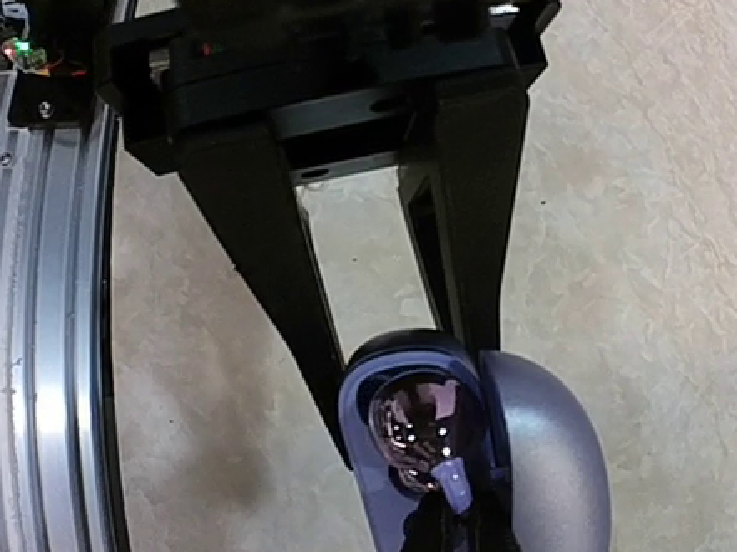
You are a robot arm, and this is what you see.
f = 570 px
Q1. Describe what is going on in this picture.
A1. A black two-fingered gripper reaches down toward an open, purplish case with a rounded shape. A shiny, dark-tinted item sits inside the case, and a ribbed silver metal piece runs along the left side. Behind everything is a pale, mottled surface.

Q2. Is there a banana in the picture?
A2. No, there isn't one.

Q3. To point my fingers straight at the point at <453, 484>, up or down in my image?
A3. up

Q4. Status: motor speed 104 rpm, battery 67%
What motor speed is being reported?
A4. The reported motor speed is 104 rpm.

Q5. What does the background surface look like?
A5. It is a pale beige surface with a mottled, lightly textured pattern.

